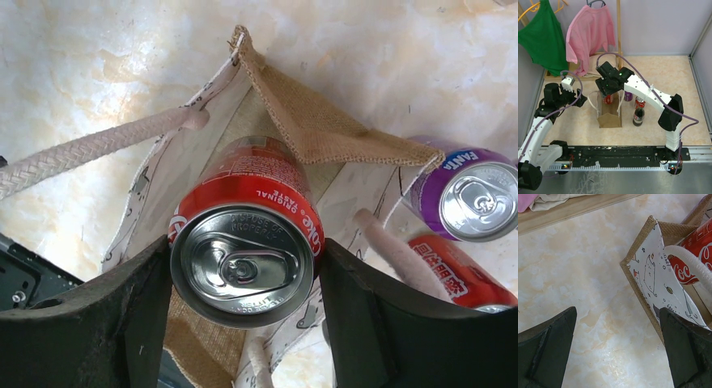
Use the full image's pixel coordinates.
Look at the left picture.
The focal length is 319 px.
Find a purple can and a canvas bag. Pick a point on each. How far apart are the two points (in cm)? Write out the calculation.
Purple can: pixel (464, 198), depth ≈ 19.7 cm
Canvas bag: pixel (324, 137), depth ≈ 20.9 cm
Offset across the image ≈ 9.5 cm
Depth offset = 20.9 - 19.7 = 1.2 cm
Total distance = √(offset across the image² + depth offset²) = √(9.5² + 1.2²) = 9.6 cm
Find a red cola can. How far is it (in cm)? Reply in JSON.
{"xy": [243, 255], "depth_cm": 11.4}
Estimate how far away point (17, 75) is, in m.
0.311
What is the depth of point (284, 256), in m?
0.115
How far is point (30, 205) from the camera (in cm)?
35.4
